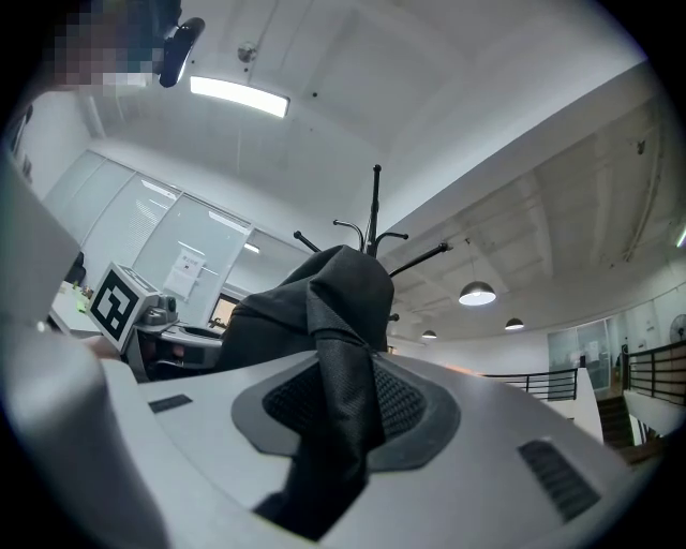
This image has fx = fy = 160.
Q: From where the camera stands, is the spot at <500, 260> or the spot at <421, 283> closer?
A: Closer: the spot at <500, 260>
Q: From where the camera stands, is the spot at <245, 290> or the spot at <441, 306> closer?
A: Closer: the spot at <245, 290>
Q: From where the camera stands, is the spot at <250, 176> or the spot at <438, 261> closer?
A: Closer: the spot at <250, 176>
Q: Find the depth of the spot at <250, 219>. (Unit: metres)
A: 1.8 m.
